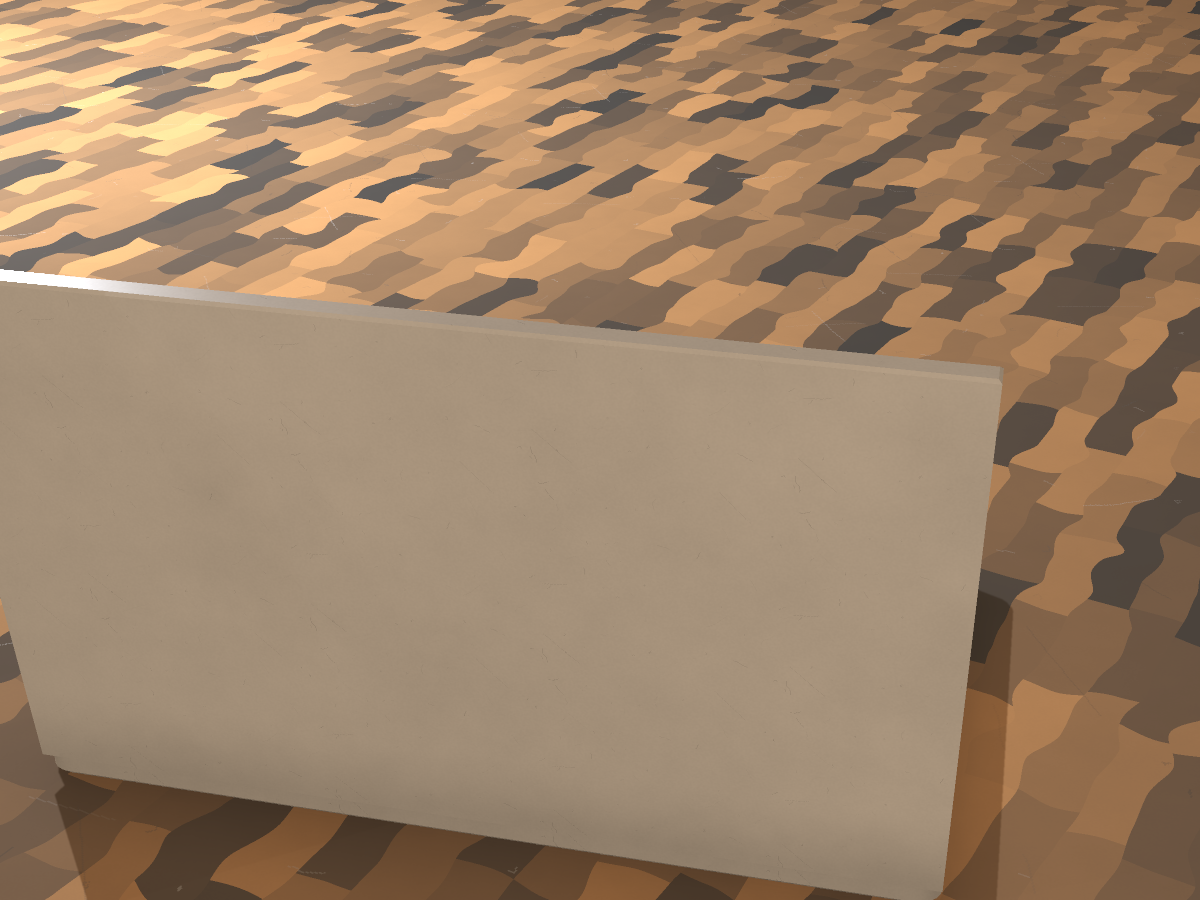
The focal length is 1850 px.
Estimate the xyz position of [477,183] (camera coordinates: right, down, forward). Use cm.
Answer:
(-8.2, -17.8, 123.5)

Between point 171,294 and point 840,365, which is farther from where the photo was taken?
point 171,294

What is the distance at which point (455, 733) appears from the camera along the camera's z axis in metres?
0.589

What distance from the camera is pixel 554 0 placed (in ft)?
5.651

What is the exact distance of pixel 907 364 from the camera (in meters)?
0.479

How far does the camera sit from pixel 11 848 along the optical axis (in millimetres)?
608

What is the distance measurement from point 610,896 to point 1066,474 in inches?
14.47

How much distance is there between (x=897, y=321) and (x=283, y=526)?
544mm

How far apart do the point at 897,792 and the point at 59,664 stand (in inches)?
10.89

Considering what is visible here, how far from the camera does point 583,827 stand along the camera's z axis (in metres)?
0.601

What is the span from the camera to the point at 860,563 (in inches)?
20.26

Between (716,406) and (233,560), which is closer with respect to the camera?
(716,406)

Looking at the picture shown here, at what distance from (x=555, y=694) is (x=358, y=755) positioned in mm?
78

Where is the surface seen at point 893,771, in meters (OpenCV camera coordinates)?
(0.088, 0.097, 0.556)

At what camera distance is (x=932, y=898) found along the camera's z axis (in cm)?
58.6

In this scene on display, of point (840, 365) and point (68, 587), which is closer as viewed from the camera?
point (840, 365)

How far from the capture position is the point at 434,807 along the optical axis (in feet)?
2.006

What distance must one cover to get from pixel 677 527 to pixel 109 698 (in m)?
0.217

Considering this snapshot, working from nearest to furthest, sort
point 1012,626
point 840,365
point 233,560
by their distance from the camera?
point 840,365, point 233,560, point 1012,626

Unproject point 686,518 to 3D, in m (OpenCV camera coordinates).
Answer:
(0.024, 0.019, 0.519)

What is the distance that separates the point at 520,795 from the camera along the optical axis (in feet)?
1.964

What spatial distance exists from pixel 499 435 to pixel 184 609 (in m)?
0.135

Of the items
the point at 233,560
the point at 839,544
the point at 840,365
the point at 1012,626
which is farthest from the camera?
the point at 1012,626
